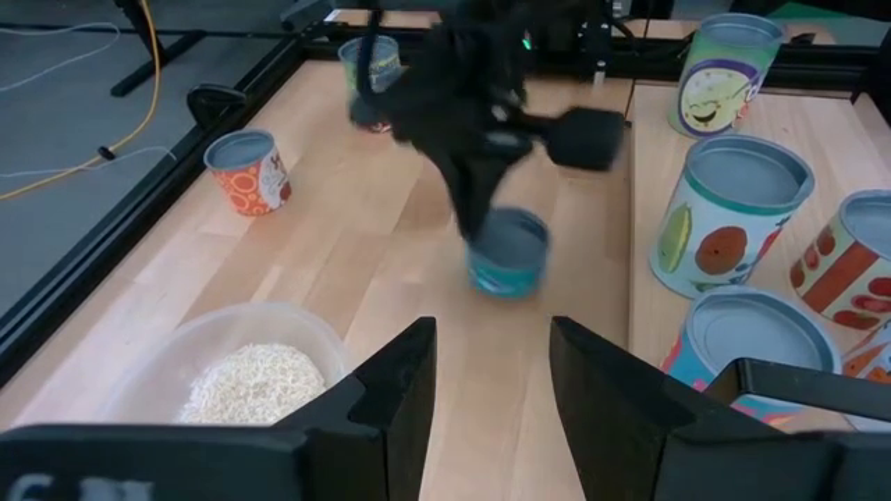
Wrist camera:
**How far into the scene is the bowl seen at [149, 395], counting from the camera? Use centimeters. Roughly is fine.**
29 centimeters

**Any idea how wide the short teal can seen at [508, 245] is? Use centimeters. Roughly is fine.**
6 centimeters

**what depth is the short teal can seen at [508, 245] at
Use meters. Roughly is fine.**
0.34 meters

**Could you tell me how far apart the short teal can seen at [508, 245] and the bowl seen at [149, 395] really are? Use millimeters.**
262 millimeters

